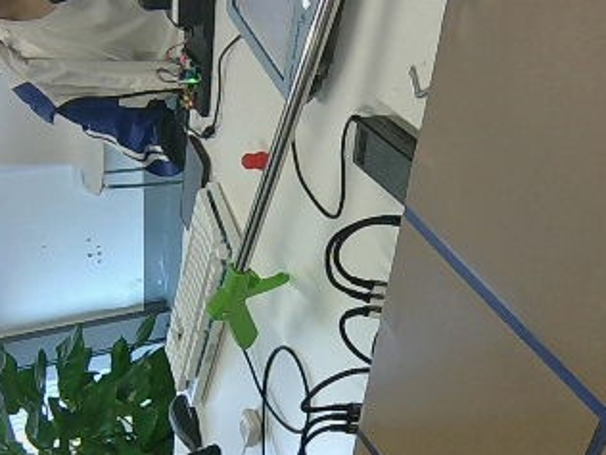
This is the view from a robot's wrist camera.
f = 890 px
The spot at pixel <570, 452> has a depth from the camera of 54.7 cm.
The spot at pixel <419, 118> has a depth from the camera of 78.5 cm.
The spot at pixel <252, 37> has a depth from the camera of 101.2 cm.
